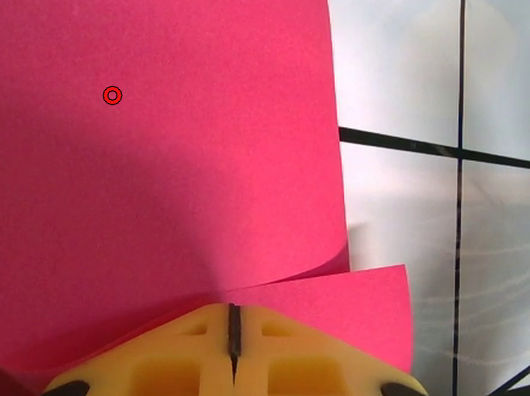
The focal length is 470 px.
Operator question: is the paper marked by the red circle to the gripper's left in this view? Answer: yep
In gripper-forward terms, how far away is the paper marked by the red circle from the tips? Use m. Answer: 0.010m
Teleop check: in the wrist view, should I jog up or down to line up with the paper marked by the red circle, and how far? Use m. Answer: 0.045m up
